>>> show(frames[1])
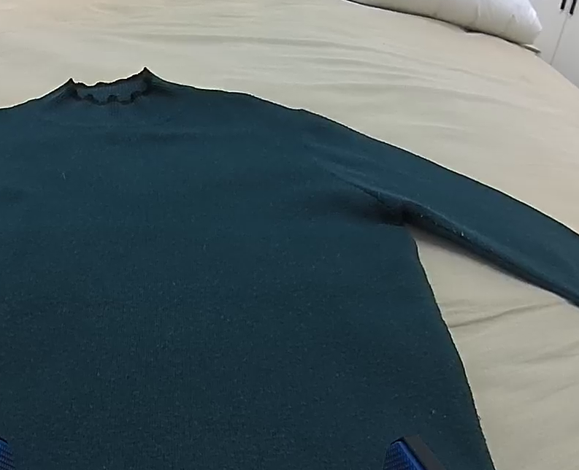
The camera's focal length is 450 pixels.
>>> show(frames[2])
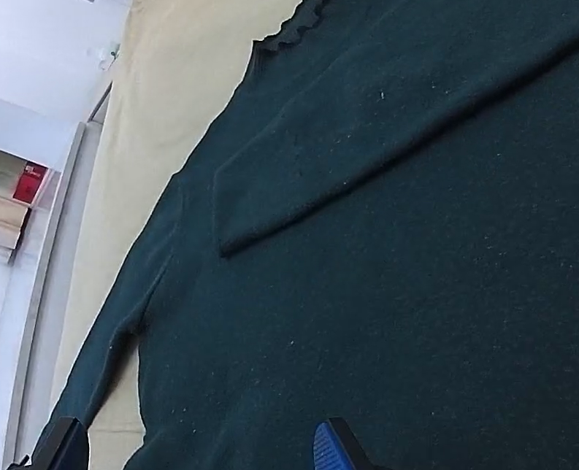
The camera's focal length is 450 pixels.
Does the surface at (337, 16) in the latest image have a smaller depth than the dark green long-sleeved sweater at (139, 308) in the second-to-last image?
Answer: no
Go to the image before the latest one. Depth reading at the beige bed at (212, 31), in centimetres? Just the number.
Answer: 73
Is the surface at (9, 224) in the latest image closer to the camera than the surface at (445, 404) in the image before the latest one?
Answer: no
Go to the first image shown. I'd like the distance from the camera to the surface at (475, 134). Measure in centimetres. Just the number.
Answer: 58
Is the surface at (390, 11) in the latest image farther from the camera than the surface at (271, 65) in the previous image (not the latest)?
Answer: no
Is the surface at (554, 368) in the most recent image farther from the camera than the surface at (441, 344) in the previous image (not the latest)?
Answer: no
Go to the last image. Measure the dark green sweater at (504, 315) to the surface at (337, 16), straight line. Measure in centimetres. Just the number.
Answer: 34
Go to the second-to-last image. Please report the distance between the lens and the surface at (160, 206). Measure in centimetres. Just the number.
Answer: 33
